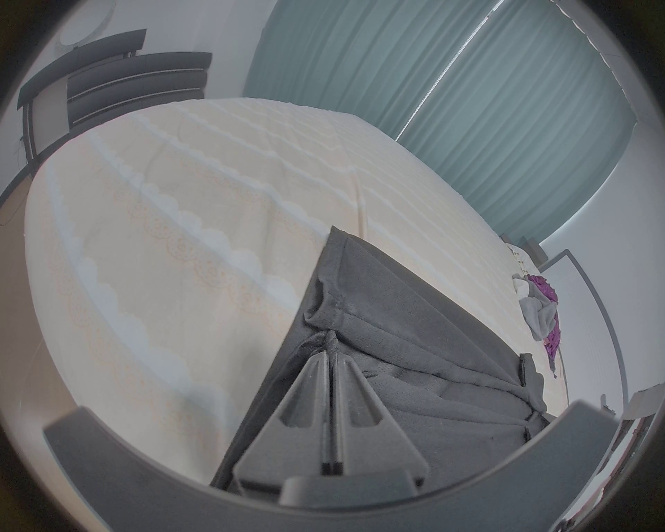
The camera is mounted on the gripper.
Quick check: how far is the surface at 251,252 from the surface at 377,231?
143 mm
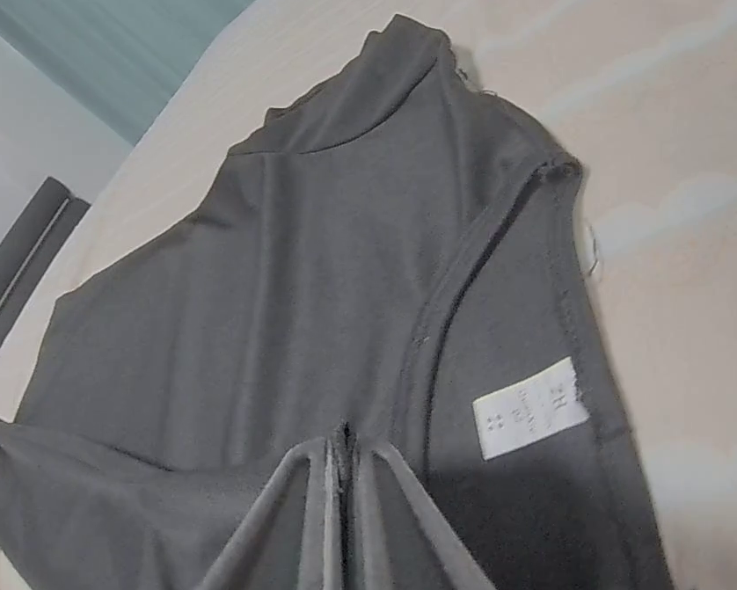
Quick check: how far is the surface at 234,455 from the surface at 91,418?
187 mm
